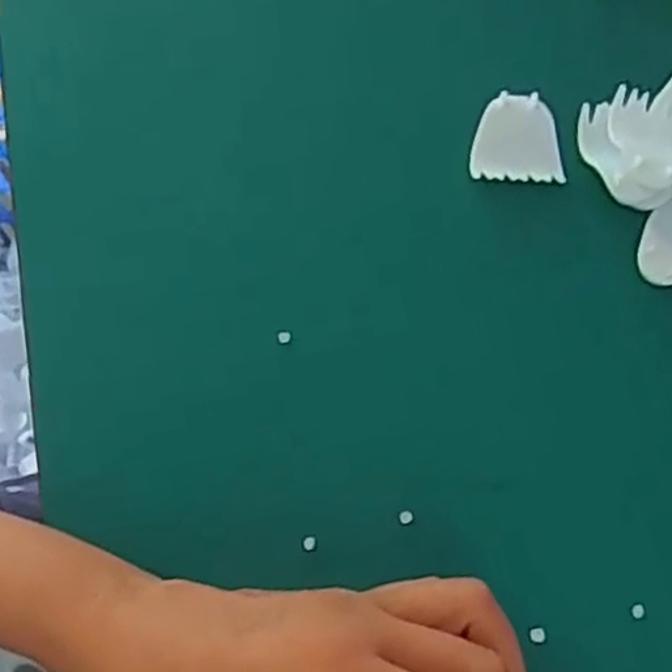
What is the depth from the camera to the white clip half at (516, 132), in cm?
38.2
